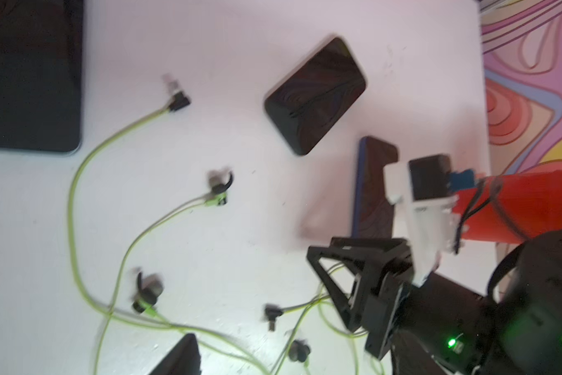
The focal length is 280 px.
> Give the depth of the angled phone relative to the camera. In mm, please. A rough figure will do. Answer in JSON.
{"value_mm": 323}
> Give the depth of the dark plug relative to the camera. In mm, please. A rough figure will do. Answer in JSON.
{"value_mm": 241}
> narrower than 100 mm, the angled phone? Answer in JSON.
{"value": true}
